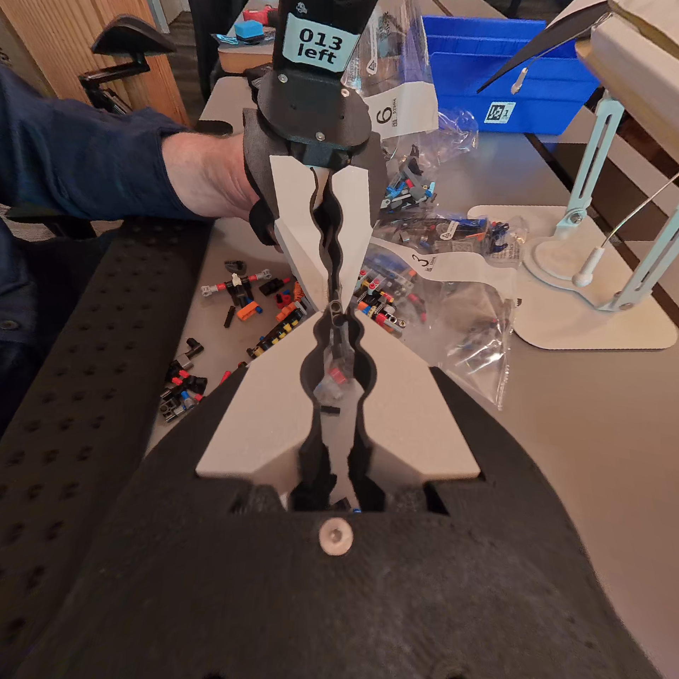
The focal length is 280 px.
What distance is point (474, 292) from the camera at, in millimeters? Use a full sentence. Relative to the camera, point (474, 292) sits at a depth of 261 millimetres.
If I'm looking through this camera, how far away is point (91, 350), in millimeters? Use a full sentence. From where the picture was taken, point (91, 350) is about 237 millimetres away.
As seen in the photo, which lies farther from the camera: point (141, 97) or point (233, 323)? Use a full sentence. Between point (141, 97) and point (233, 323), the object deeper in the scene is point (141, 97).
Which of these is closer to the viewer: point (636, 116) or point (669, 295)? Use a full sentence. Of point (636, 116) and point (669, 295), the camera is closer to point (636, 116).
